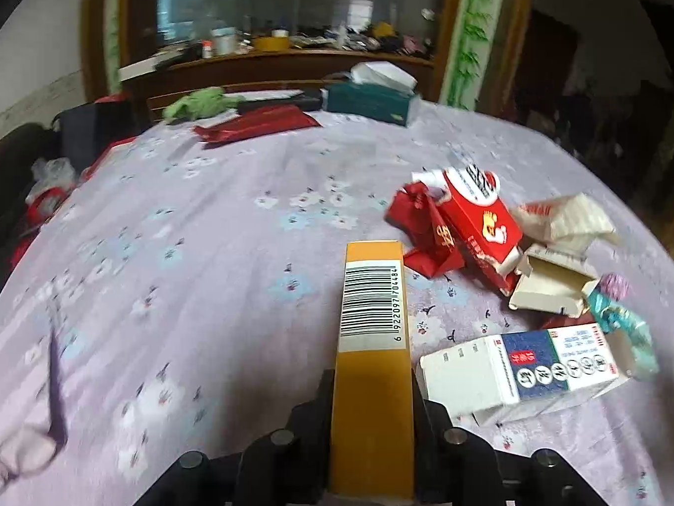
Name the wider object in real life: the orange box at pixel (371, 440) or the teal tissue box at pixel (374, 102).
The teal tissue box
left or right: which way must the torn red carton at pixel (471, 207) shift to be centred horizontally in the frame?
Left
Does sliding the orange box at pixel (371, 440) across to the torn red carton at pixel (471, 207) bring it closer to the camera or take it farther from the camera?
Farther
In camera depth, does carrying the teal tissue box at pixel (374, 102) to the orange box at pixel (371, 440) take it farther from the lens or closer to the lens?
Closer
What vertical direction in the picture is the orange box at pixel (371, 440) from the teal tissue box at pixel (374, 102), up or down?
Down
